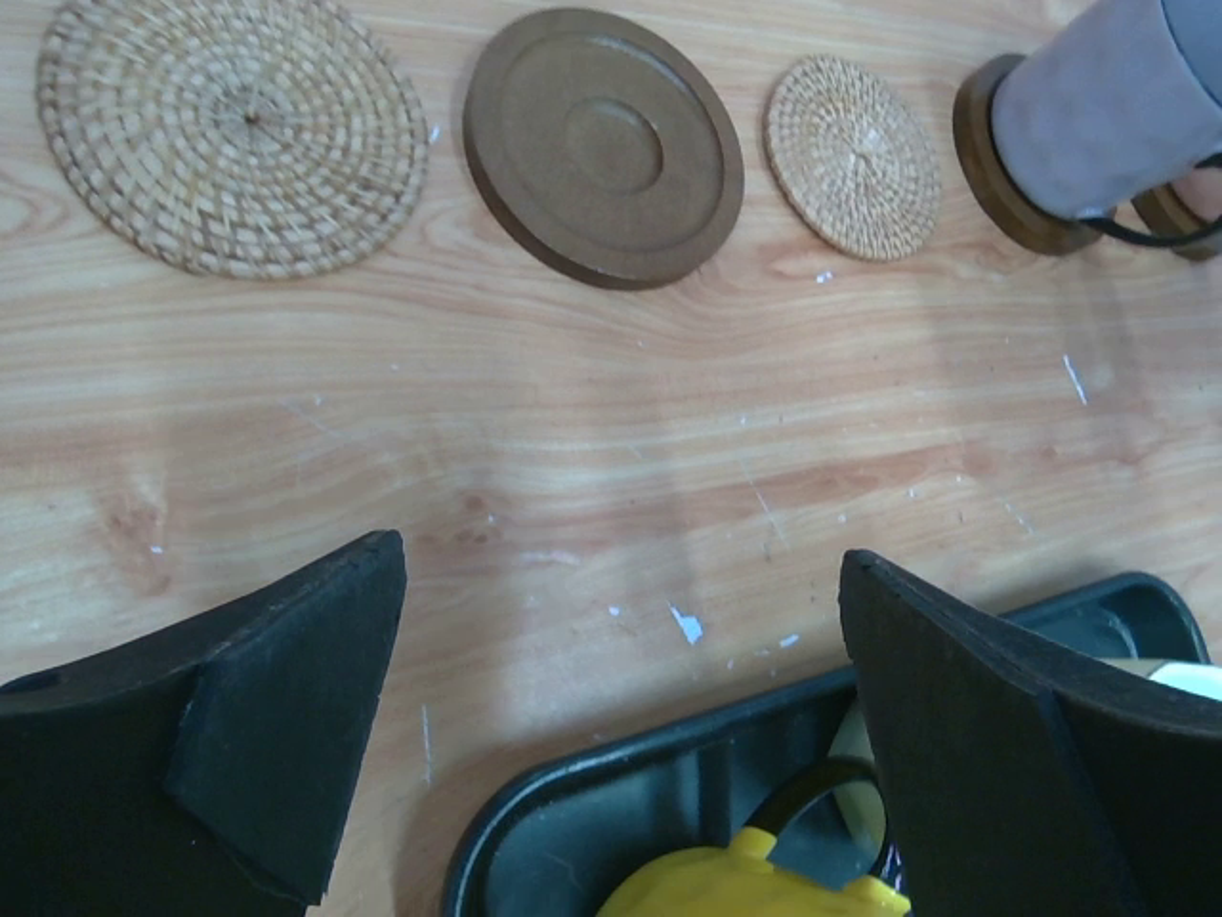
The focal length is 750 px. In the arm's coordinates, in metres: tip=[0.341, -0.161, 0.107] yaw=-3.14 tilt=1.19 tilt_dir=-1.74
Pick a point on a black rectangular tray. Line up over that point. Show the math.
Black rectangular tray: at (583, 820)
Spot straight below the gripper: (503, 600)
Offset right in the image: about 0.030 m
Offset up in the image: about -0.065 m
Image right, in the arm's axes = (cos(yaw), sin(yaw)) = (cos(-3.14), sin(-3.14)) = (-1.000, -0.002)
Image up, in the arm's axes = (-sin(yaw), cos(yaw)) = (0.002, -1.000)
Move = offset right * image right + offset up * image up = 0.030 * (-1.000, -0.002) + (-0.065) * (0.002, -1.000) = (-0.030, 0.065) m
Goal = tip + move = (0.341, -0.161) + (-0.030, 0.065) = (0.311, -0.096) m
Distance to move = sqrt((-0.030)^2 + 0.065^2) = 0.072 m
Already lined up (within 0.02 m)? 0.072 >= 0.02, so no
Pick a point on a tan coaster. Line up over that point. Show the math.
Tan coaster: at (243, 138)
Spot straight below the gripper: (503, 600)
Offset right in the image: about -0.094 m
Offset up in the image: about 0.132 m
Image right, in the arm's axes = (cos(yaw), sin(yaw)) = (cos(-3.14), sin(-3.14)) = (-1.000, -0.002)
Image up, in the arm's axes = (-sin(yaw), cos(yaw)) = (0.002, -1.000)
Move = offset right * image right + offset up * image up = -0.094 * (-1.000, -0.002) + 0.132 * (0.002, -1.000) = (0.094, -0.132) m
Goal = tip + move = (0.341, -0.161) + (0.094, -0.132) = (0.435, -0.293) m
Distance to move = sqrt(0.094^2 + (-0.132)^2) = 0.162 m
Already lined up (within 0.02 m)? 0.162 >= 0.02, so no
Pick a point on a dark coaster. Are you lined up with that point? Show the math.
Dark coaster: at (604, 157)
Spot straight below the gripper: (503, 600)
Offset right in the image: about 0.023 m
Offset up in the image: about 0.163 m
Image right, in the arm's axes = (cos(yaw), sin(yaw)) = (cos(-3.14), sin(-3.14)) = (-1.000, -0.002)
Image up, in the arm's axes = (-sin(yaw), cos(yaw)) = (0.002, -1.000)
Move = offset right * image right + offset up * image up = 0.023 * (-1.000, -0.002) + 0.163 * (0.002, -1.000) = (-0.023, -0.163) m
Goal = tip + move = (0.341, -0.161) + (-0.023, -0.163) = (0.318, -0.324) m
Distance to move = sqrt((-0.023)^2 + (-0.163)^2) = 0.165 m
Lined up (within 0.02 m)? 0.165 >= 0.02, so no
